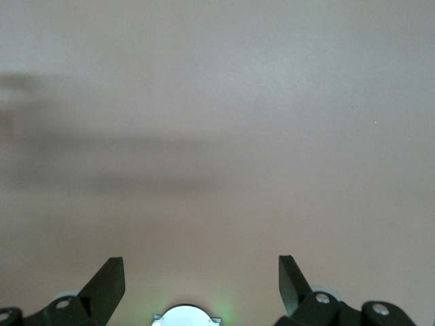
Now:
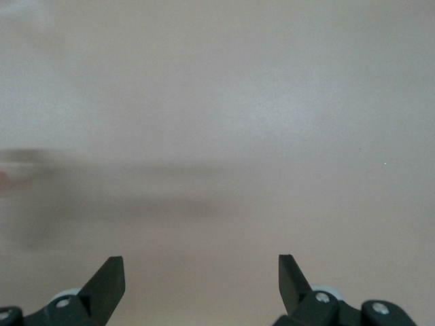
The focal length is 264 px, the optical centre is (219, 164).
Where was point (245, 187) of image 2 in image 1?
[236, 143]
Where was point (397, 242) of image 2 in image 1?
[378, 199]
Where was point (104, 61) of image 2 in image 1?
[88, 2]
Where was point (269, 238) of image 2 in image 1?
[258, 194]
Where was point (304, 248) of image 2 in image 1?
[291, 204]
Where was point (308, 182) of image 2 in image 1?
[298, 140]
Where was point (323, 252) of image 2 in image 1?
[309, 208]
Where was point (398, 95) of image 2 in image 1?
[394, 53]
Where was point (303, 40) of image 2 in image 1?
out of view
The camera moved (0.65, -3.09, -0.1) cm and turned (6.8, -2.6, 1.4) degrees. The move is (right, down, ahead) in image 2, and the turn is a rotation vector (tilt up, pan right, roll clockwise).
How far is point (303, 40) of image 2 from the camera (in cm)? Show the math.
In image 1: out of view, so can't triangulate
Estimated depth ≈ 56.6 cm
